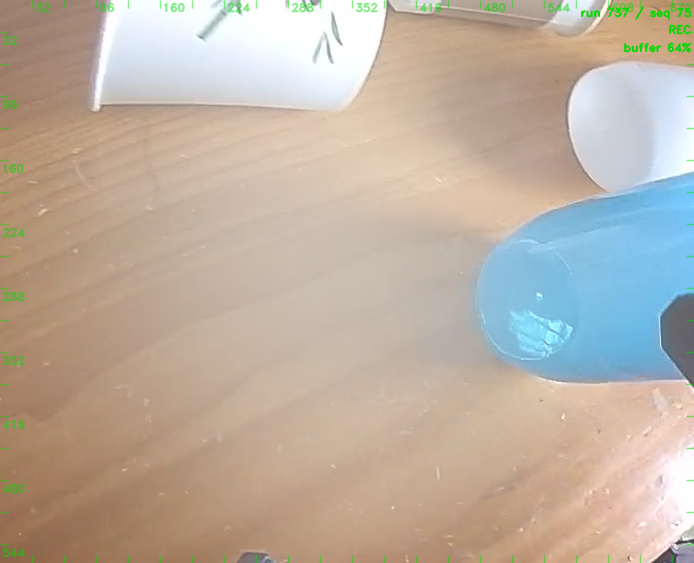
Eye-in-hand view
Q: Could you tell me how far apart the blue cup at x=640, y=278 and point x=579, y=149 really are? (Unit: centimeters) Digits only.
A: 11.9
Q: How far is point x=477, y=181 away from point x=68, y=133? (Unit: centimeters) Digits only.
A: 15.4
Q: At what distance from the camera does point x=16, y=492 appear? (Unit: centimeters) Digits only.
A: 16.9
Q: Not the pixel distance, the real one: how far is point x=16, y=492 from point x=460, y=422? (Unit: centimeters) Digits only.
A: 14.5
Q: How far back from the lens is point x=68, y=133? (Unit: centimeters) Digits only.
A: 21.1
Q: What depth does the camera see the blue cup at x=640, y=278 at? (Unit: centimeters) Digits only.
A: 15.5
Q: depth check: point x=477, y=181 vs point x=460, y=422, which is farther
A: point x=477, y=181
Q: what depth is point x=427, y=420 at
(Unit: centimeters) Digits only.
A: 20.9
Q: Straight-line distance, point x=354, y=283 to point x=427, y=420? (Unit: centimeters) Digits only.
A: 5.2
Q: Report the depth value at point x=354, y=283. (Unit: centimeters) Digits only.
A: 21.9
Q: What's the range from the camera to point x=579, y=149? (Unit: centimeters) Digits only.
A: 25.8
